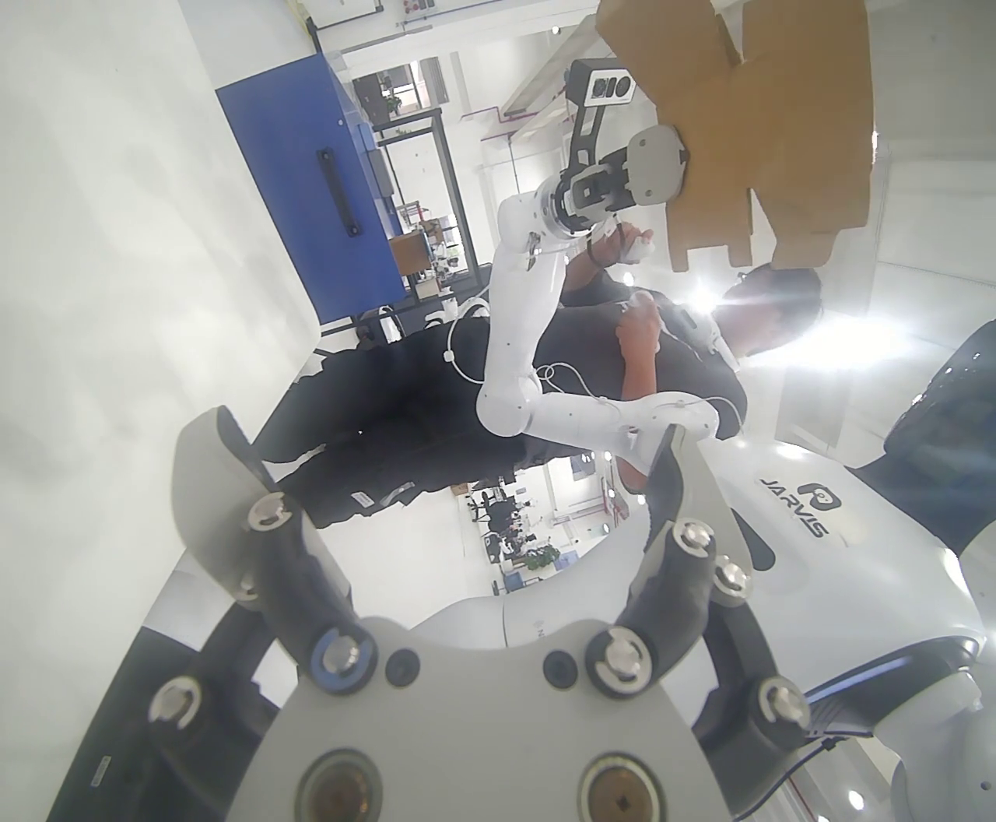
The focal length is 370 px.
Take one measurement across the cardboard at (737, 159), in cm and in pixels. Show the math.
Physical size ≈ 14.6 cm
Edge pixels: (734, 47), (741, 266)
Size in the image = √((741 - 734)² + (266 - 47)²) = 219 px
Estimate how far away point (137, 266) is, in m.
0.27
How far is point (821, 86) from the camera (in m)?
0.18
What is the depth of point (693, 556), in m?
0.08
